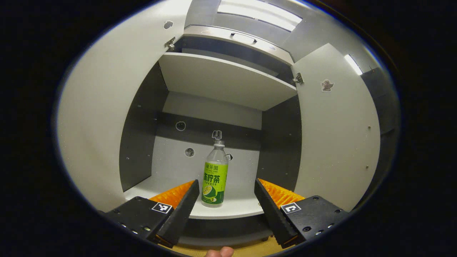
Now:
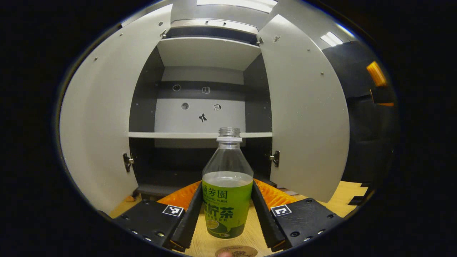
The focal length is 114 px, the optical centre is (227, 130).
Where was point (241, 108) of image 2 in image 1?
[255, 160]
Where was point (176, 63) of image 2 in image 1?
[183, 89]
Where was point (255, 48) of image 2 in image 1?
[290, 87]
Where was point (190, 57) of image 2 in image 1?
[203, 86]
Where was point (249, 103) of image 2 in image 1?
[264, 155]
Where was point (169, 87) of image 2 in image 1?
[171, 123]
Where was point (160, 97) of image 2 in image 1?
[159, 134]
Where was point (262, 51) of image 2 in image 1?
[300, 94]
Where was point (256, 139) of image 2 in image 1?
hidden
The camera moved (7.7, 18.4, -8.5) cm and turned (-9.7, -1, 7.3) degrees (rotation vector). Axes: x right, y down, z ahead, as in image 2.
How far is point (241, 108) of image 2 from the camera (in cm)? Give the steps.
Same point in image 1: (255, 160)
Lens distortion: too large to triangulate
Depth ≈ 62.4 cm
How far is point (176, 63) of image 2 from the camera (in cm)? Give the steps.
Same point in image 1: (183, 89)
Lens distortion: too large to triangulate
Depth ≈ 48.4 cm
